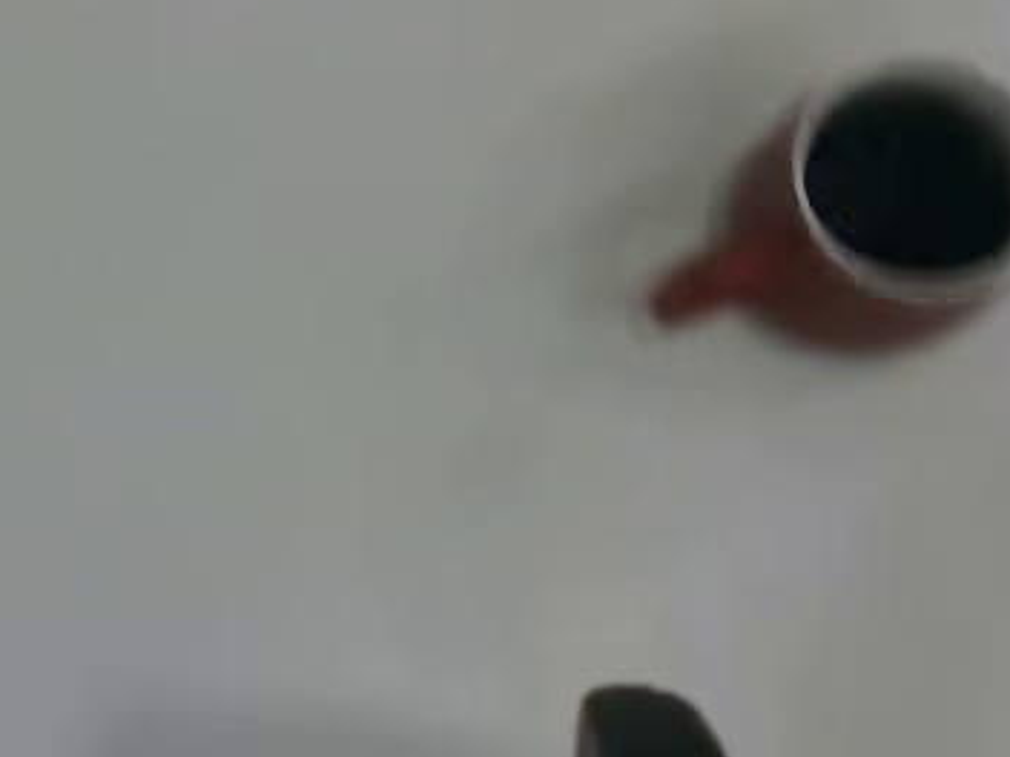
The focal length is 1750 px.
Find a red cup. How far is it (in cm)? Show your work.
Pixel: (885, 216)
Edges: (795, 337), (979, 76)
Span in the image = √((979 - 795)² + (337 - 76)²) = 319 px
Real span ≈ 10.9 cm
Distance = focal length × real span / span in the image = 1750 × 10.9 / 319 = 59.8 cm
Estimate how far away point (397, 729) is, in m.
0.61
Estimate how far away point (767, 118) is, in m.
0.64
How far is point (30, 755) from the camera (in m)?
0.62
